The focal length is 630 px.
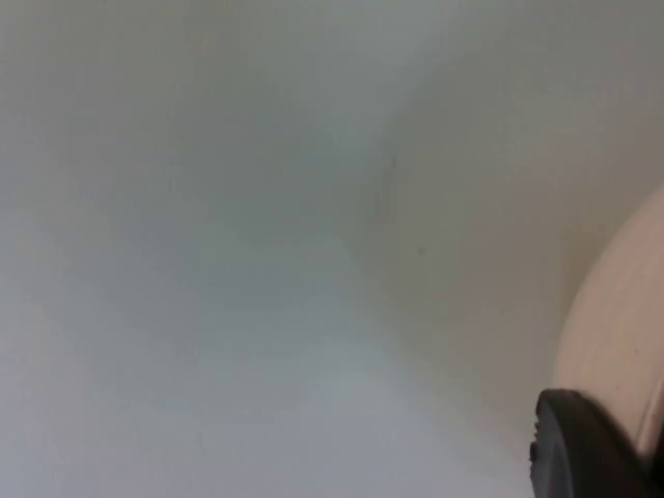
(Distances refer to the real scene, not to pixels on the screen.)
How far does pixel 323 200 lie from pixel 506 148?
5.3cm

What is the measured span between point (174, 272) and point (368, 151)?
0.061 metres

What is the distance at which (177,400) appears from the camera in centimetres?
17.7

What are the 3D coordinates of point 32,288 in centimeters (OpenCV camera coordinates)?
(-7.9, 0.7, 16.6)

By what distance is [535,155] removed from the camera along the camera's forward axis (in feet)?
0.584

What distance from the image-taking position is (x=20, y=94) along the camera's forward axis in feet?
0.518

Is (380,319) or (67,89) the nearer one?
(67,89)

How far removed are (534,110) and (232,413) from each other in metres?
0.119

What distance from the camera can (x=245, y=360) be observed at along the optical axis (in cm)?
17.7

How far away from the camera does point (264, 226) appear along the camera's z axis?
17.2 cm

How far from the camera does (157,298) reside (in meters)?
0.171

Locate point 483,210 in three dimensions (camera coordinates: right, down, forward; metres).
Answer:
(0.041, -0.014, 0.179)

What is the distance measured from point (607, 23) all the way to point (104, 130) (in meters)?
0.136

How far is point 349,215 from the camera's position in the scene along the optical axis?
0.174 meters

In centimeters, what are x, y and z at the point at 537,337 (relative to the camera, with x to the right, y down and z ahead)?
(5.9, 2.3, 18.6)

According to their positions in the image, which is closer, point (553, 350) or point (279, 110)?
point (279, 110)

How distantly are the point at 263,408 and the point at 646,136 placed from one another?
0.435 feet

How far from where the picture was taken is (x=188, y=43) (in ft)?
0.528

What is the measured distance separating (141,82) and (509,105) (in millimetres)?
97

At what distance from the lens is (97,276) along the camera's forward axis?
0.168 m
